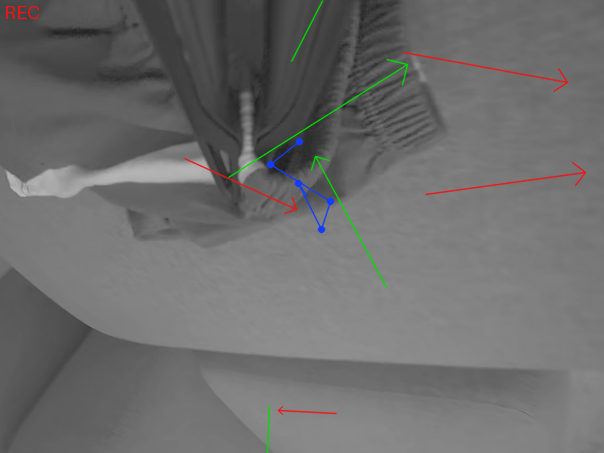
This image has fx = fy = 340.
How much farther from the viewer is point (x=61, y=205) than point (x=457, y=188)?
~11.2 cm.

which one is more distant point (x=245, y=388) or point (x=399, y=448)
Point (x=245, y=388).

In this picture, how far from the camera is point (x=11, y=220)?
~34.9 cm.

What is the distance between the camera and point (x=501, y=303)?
~22.5 cm.

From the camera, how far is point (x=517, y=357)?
~26.4 cm.

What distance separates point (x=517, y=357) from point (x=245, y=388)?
~45.3 cm.

